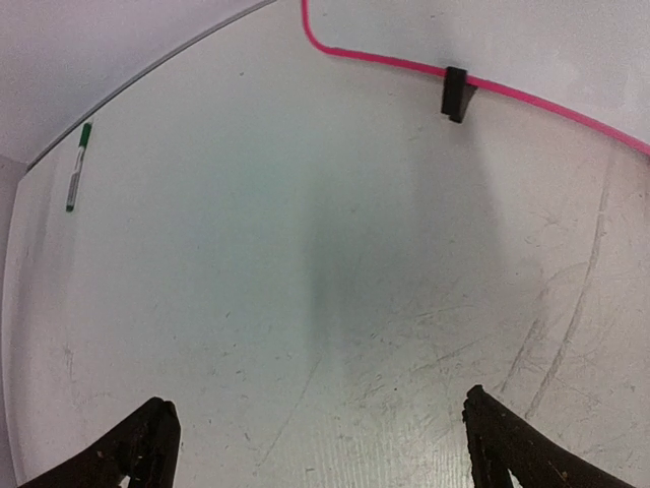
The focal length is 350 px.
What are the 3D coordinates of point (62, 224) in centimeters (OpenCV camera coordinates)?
(-36.9, -3.0, 41.5)

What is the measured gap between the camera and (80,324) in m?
0.347

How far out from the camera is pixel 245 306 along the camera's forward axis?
0.256 meters

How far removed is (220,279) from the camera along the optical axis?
10.64 inches

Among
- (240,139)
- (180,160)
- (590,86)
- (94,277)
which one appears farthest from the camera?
(94,277)

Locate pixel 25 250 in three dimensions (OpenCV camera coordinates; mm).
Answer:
(-517, 10, 474)

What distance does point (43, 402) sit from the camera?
0.370 meters

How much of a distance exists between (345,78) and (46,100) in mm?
542

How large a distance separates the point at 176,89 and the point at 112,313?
0.260 meters

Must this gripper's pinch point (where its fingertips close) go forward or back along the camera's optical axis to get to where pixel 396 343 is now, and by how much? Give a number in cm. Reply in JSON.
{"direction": "forward", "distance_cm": 11.3}

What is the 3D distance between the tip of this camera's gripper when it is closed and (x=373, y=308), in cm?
12.8

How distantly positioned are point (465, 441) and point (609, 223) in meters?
0.161

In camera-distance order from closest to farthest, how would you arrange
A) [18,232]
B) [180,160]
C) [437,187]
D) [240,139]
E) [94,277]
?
[437,187]
[240,139]
[180,160]
[94,277]
[18,232]

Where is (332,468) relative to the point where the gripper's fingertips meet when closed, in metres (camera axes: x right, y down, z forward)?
(0.008, 0.098, 0.109)

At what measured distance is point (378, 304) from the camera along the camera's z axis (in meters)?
0.217

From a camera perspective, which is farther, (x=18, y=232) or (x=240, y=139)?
(x=18, y=232)

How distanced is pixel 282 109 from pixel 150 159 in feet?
0.545

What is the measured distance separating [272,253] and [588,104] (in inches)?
9.27

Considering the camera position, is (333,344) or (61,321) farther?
(61,321)

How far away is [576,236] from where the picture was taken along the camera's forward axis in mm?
173

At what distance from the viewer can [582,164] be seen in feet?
0.584

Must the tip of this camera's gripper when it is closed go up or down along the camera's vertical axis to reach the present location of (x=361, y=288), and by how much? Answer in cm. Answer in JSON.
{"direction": "up", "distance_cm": 2.3}

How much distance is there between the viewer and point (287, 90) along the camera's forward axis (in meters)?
0.285

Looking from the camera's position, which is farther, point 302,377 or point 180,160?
point 180,160

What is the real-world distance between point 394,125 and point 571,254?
148mm

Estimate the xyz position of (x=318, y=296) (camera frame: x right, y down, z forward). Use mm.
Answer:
(1, 34, 234)

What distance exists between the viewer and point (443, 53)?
0.195 m
